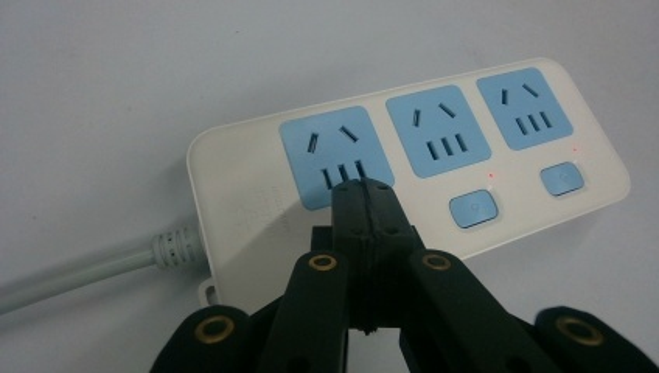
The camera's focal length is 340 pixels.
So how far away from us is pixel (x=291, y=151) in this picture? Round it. 5 inches
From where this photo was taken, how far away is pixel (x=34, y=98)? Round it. 6 inches
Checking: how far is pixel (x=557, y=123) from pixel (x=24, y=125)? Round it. 9 inches
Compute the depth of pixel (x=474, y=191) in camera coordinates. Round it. 5 inches
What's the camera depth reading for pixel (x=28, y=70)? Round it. 6 inches
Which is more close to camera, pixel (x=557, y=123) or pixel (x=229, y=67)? pixel (x=557, y=123)
